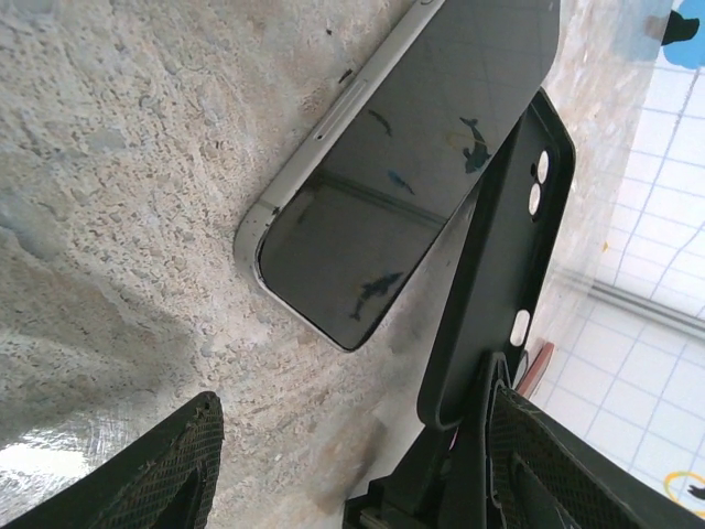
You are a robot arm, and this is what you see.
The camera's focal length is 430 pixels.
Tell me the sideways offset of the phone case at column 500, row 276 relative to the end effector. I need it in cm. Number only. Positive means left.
-6.8
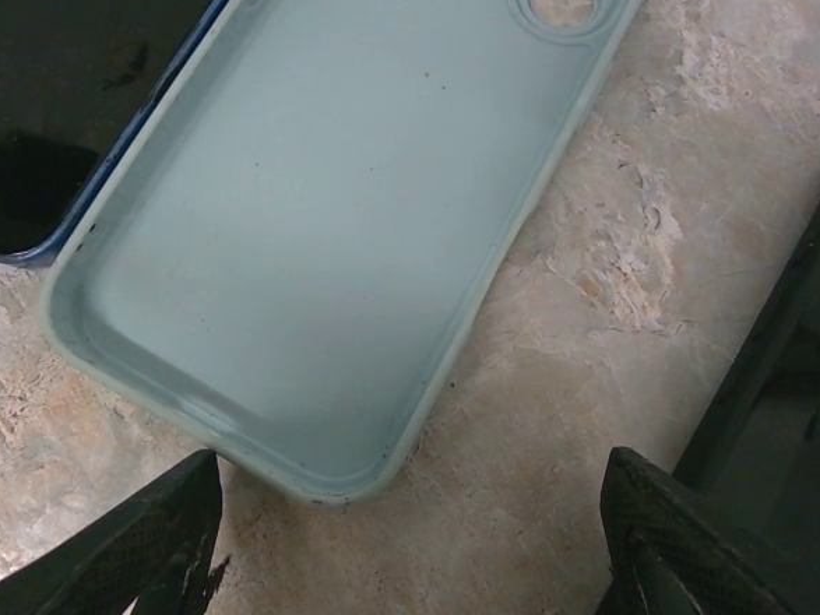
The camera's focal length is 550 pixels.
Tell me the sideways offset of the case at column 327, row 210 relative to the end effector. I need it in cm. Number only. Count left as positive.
1.8
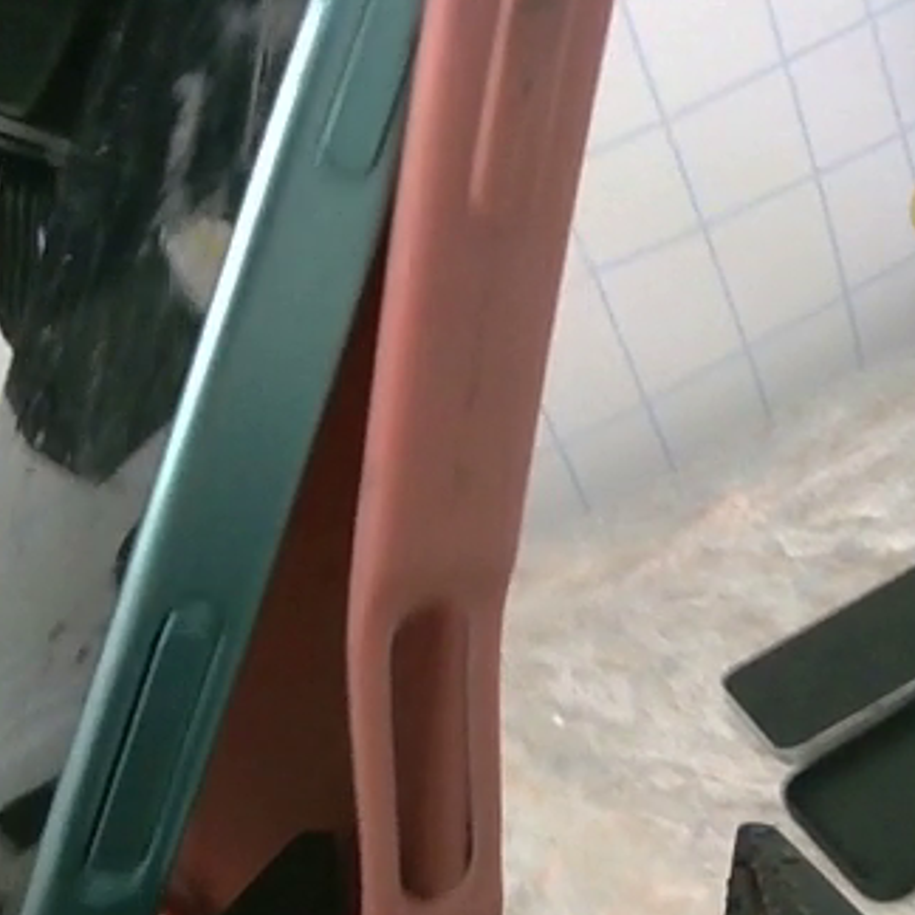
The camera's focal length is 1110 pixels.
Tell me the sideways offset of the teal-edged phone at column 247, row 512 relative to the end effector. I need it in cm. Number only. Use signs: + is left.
1.6
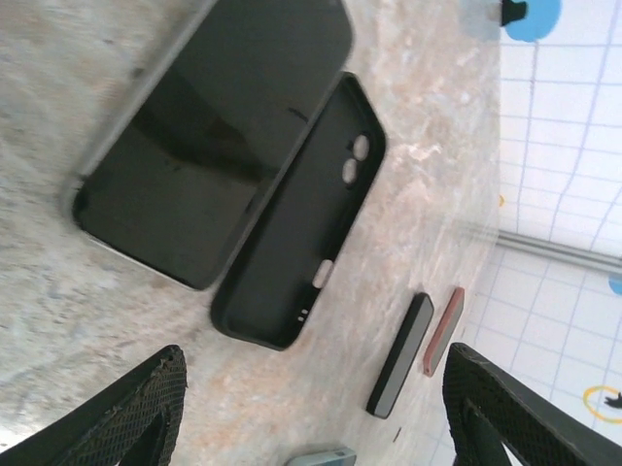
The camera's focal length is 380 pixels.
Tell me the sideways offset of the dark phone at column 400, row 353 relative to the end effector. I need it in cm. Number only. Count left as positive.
-9.8
